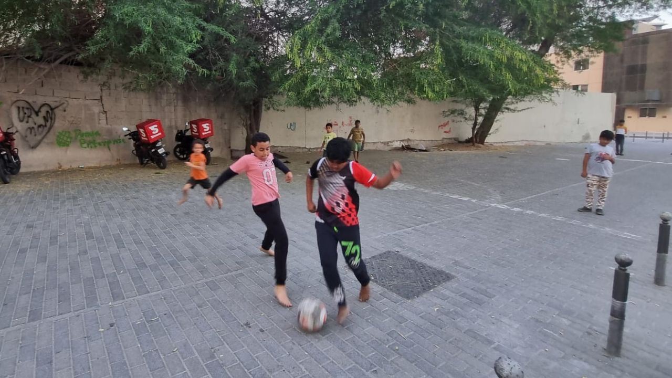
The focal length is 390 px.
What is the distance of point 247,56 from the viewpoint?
34.2 feet

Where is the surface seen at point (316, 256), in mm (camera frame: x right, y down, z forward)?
(-242, 830, 4828)

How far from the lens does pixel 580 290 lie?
13.3ft

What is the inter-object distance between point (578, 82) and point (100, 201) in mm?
52384

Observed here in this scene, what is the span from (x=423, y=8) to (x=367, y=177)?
6.71m

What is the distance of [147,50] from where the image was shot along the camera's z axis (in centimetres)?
815

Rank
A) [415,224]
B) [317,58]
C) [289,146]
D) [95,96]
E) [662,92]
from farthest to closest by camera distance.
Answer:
[662,92] > [289,146] > [95,96] > [317,58] > [415,224]

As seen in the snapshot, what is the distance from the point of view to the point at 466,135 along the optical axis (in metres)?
22.4

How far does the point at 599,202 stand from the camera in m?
7.10

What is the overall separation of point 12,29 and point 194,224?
6.62m

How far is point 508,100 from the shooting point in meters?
21.0

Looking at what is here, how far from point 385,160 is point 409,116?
18.6 ft

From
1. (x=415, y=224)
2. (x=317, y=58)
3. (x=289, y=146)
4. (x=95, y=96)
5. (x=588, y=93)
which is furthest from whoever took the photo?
(x=588, y=93)

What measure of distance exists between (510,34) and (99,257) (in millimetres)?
15774

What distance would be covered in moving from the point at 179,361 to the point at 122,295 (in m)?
1.35

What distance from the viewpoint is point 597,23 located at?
1634 centimetres

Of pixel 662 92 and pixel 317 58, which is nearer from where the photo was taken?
pixel 317 58

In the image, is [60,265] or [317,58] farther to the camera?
[317,58]

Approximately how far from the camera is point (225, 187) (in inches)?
358

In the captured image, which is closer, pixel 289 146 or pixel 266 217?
pixel 266 217

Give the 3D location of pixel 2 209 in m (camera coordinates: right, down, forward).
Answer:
(-5.68, 0.35, 6.70)

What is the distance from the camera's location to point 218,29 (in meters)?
8.80

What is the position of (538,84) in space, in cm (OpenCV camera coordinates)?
(601, -311, 1165)
